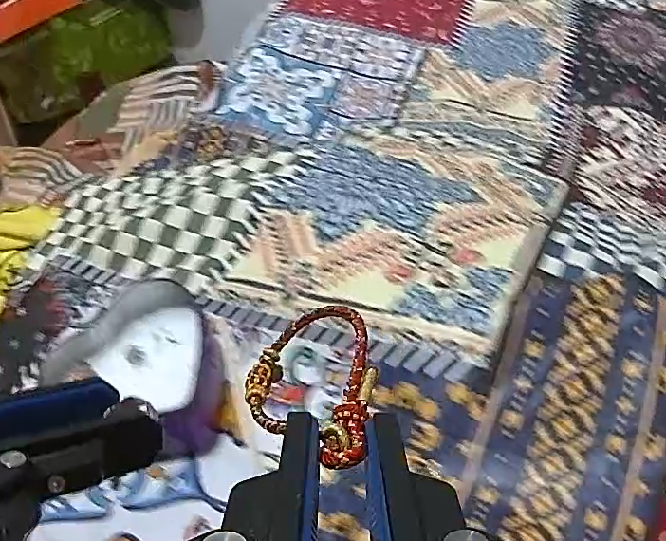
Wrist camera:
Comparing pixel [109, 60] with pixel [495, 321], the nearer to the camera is pixel [495, 321].
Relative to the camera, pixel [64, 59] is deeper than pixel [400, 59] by 790 mm.
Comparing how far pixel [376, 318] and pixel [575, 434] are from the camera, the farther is pixel [376, 318].
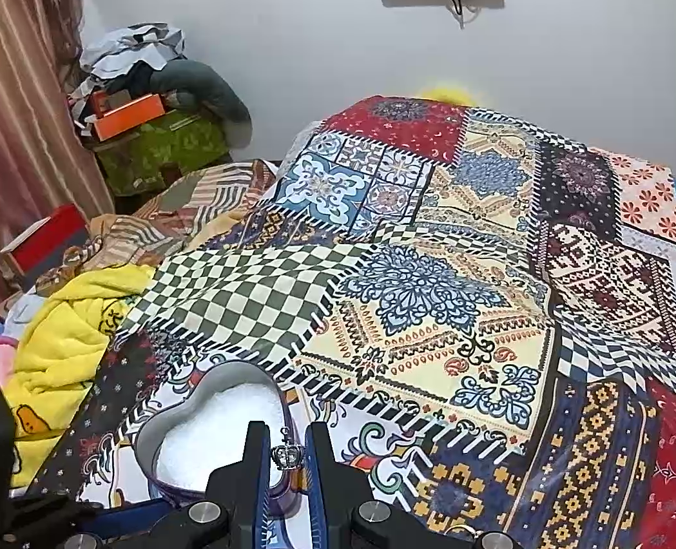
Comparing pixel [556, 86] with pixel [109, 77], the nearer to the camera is pixel [556, 86].
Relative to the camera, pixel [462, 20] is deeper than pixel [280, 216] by 534 mm.
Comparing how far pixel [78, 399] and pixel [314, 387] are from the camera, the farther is pixel [78, 399].
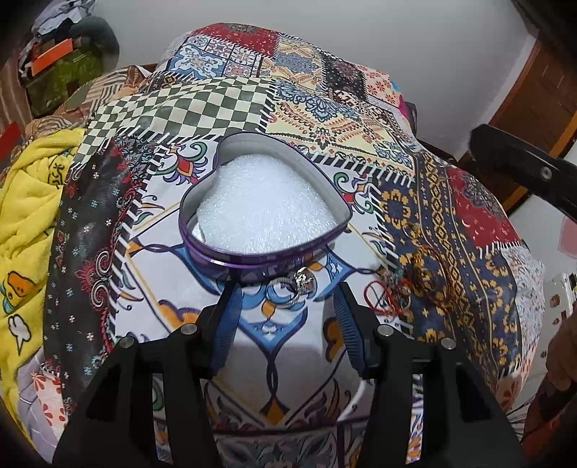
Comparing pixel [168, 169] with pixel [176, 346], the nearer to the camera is pixel [176, 346].
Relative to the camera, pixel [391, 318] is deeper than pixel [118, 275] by 32 mm.
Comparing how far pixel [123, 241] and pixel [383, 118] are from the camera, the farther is pixel [383, 118].
